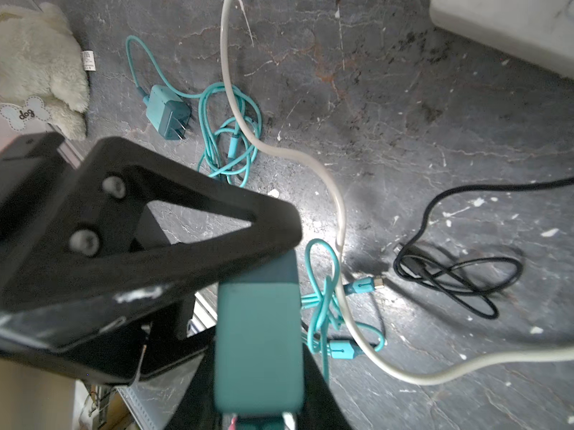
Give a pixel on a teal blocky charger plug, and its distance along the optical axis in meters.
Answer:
[258,335], 0.076 meters

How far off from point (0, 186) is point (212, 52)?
0.230 meters

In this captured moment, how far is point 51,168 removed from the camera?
74mm

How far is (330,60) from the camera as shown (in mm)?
192

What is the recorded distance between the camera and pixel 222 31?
8.83 inches

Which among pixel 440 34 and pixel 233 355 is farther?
pixel 440 34

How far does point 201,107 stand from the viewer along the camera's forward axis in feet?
0.805

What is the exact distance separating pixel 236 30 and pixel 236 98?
55 mm

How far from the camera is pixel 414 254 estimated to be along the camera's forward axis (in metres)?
0.195

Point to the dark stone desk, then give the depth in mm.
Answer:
(453, 111), 166 mm

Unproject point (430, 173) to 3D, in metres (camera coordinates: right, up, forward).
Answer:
(0.099, 0.027, 0.179)

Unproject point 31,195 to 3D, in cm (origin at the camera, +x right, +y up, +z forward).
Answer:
(-7.9, 0.6, 6.7)

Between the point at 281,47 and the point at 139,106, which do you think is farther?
the point at 139,106

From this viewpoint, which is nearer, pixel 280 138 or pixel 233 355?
pixel 233 355

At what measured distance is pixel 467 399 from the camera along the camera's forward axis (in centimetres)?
20.3

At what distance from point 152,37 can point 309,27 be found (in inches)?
8.15

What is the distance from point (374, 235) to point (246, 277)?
0.153 metres

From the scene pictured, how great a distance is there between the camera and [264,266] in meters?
0.083

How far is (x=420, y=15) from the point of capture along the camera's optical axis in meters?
0.162
